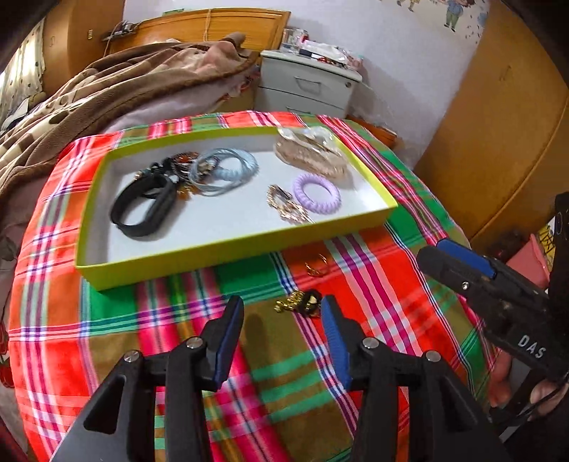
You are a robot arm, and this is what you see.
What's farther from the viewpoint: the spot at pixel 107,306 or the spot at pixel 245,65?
The spot at pixel 245,65
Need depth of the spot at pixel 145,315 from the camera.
12.2 cm
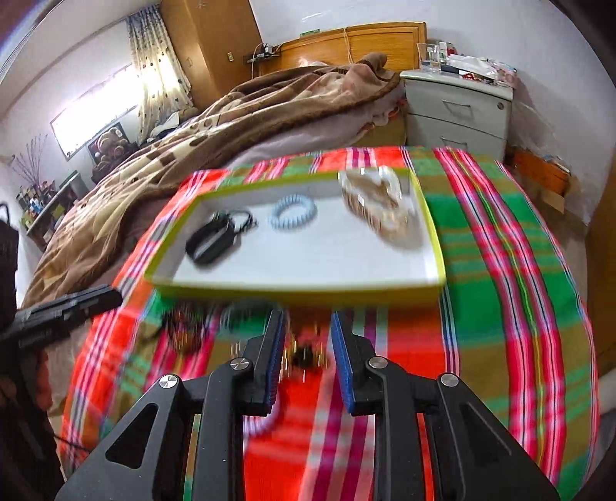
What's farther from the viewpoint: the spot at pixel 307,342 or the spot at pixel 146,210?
The spot at pixel 146,210
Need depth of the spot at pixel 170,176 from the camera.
50.1 cm
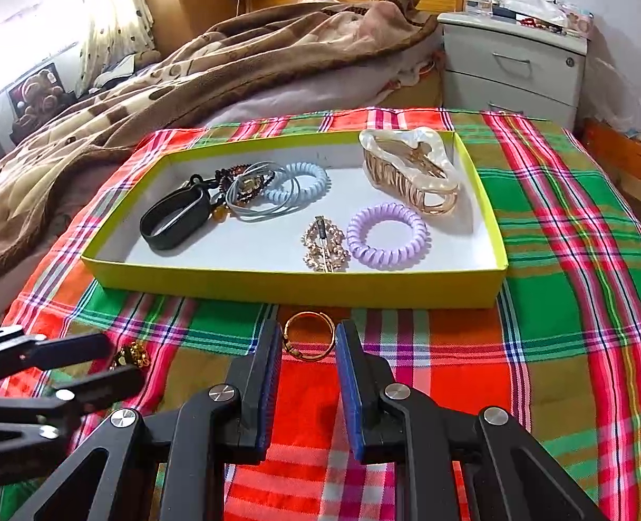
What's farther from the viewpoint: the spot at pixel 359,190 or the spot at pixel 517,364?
The spot at pixel 359,190
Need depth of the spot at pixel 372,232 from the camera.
21.4 cm
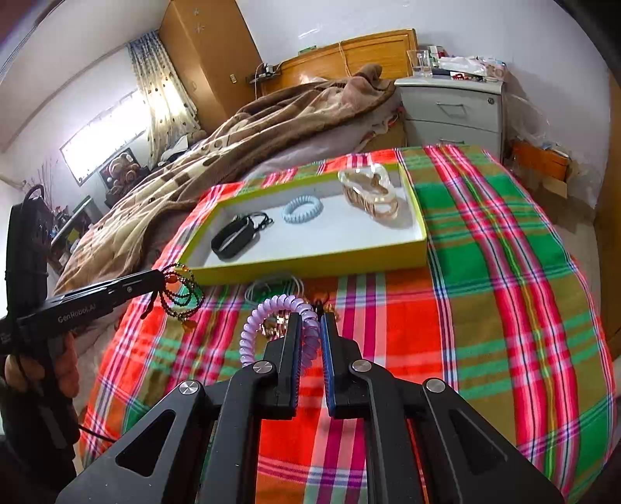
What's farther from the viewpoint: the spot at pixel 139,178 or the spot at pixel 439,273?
The spot at pixel 139,178
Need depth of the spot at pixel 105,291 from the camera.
12.5 cm
